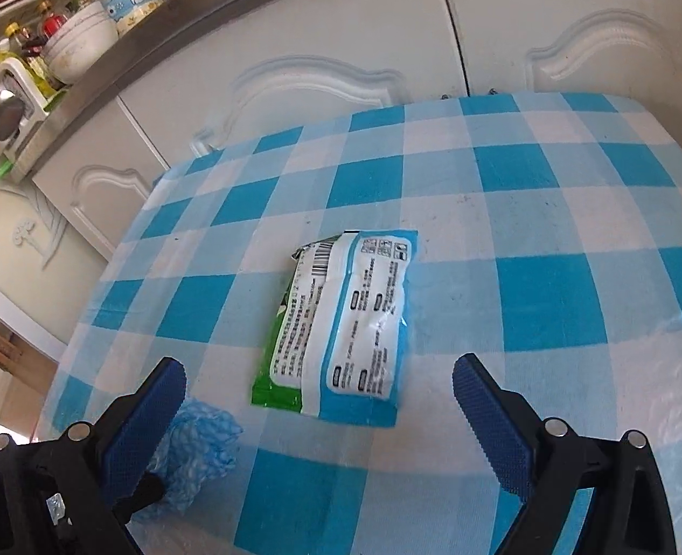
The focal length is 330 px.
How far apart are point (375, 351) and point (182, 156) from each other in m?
0.403

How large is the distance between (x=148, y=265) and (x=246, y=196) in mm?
116

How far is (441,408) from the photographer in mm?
134

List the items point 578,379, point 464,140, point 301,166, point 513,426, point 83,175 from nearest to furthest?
point 513,426 → point 578,379 → point 464,140 → point 301,166 → point 83,175

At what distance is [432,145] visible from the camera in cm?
24.8

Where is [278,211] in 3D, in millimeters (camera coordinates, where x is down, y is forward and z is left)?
(-53, 257, 49)

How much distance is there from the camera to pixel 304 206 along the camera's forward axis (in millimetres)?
250

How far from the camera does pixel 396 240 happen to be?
0.187m

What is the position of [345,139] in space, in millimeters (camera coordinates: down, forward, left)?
(-130, 296, -5)

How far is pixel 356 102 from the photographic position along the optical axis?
1.048ft

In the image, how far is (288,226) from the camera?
242mm

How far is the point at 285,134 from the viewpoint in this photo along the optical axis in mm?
346

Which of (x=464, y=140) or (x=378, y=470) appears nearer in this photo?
(x=378, y=470)

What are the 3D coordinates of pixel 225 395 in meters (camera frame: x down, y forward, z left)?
(0.067, 0.171, 0.064)

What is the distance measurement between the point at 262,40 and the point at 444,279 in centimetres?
29.2

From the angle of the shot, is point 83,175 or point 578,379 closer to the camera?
point 578,379

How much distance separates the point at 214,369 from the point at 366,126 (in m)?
0.254

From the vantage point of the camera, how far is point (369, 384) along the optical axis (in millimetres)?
140

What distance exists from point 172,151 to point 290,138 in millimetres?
194

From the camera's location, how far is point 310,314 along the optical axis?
0.164 meters

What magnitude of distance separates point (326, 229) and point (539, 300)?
143 mm

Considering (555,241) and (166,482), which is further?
(555,241)

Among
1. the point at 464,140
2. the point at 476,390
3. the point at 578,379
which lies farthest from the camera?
the point at 464,140
